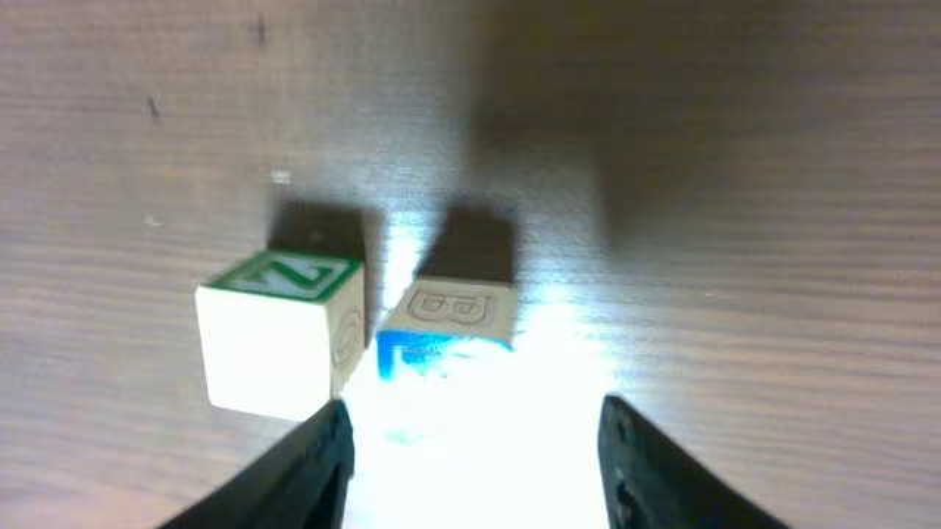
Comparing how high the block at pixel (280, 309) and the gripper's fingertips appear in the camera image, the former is higher.
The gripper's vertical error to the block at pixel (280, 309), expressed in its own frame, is 2 cm up.
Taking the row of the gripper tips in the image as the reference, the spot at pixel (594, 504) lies below it.
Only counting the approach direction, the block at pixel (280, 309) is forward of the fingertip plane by 2 cm.
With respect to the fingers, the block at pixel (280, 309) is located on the left.
